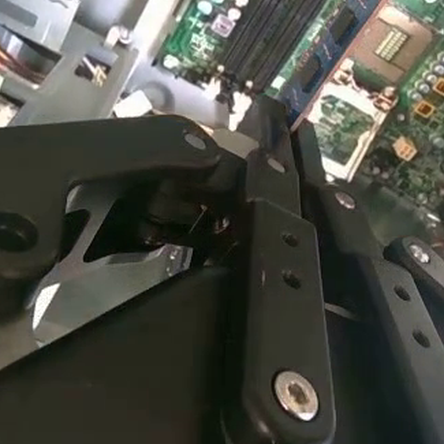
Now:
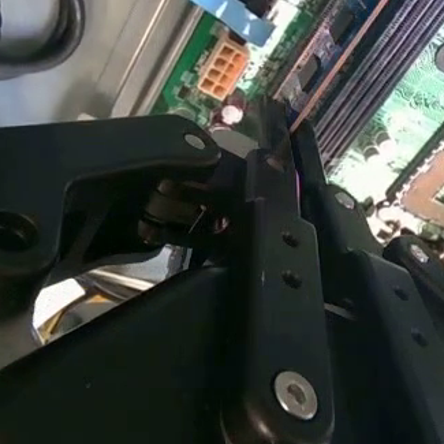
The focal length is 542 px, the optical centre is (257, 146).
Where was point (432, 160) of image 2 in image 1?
[371, 25]
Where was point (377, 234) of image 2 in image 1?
[338, 78]
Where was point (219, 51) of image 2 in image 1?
out of view
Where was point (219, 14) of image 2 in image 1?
out of view
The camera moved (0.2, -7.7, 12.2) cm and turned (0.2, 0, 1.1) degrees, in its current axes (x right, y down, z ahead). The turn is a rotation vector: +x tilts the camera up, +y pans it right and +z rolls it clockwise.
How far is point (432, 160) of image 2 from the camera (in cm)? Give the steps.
In image 1: (371, 25)
Lens distortion: small
Corrected for the turn = (371, 25) rotated by (-0.2, 0, -1.1) degrees = (369, 25)
Disparity in y = 25 - 160 = -135 px
Pixels from centre = 25 - 146 = -121 px
Depth = (focal length * move down - pixels from centre * move ahead) / disparity = (542 * (-7.7) - (-121) * 12.2) / (-135) = (-4173.4 - (-1476.2)) / (-135) = -2697.2 / (-135) = 20.0 cm
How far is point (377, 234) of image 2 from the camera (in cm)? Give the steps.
In image 1: (338, 78)
Lens distortion: small
Corrected for the turn = (338, 78) rotated by (-0.2, 0, -1.1) degrees = (337, 78)
Disparity in y = 78 - 234 = -156 px
Pixels from centre = 78 - 146 = -68 px
Depth = (focal length * move down - pixels from centre * move ahead) / disparity = (542 * (-7.7) - (-68) * 12.2) / (-156) = (-4173.4 - (-829.6)) / (-156) = -3343.8 / (-156) = 21.4 cm
